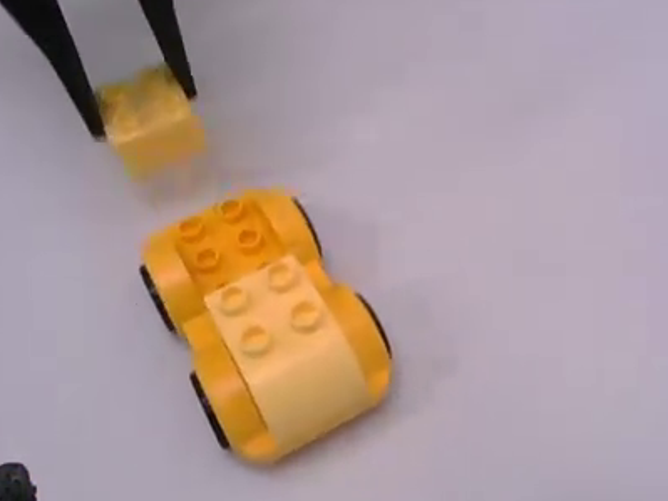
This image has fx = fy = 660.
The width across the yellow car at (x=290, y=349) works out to 5.1 cm.
